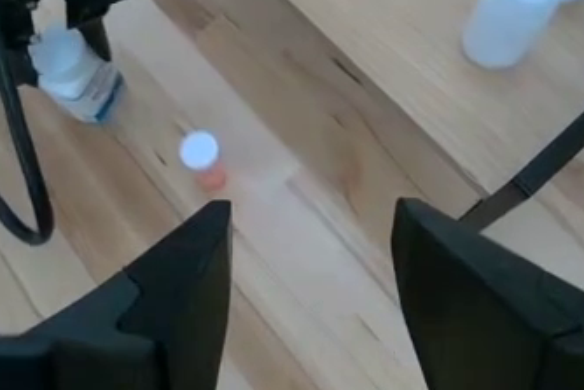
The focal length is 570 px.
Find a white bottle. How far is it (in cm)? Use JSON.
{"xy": [70, 77], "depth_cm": 38.5}
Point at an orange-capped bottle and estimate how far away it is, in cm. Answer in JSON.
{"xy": [203, 153], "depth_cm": 38.4}
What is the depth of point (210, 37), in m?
0.489
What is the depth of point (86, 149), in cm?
45.7
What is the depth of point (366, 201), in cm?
42.7
